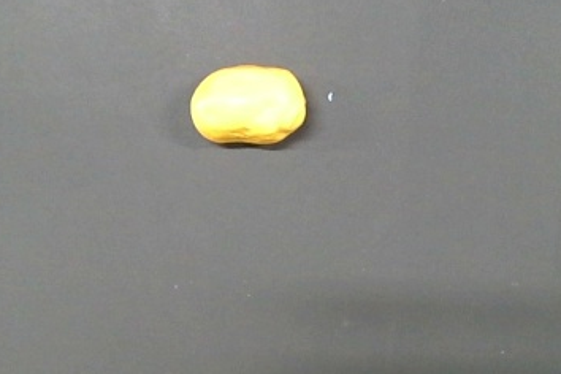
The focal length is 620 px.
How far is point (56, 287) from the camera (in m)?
0.567
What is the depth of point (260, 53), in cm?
52.3
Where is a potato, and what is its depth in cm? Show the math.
Pixel: (248, 106)
Edges: (190, 105), (308, 105)
Size in the image = 308 − 190 = 118 px
Physical size ≈ 9.5 cm
Depth = focal length × physical size ÷ size in the image = 620 × 9.5 ÷ 118 = 49.9 cm
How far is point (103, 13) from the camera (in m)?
0.520
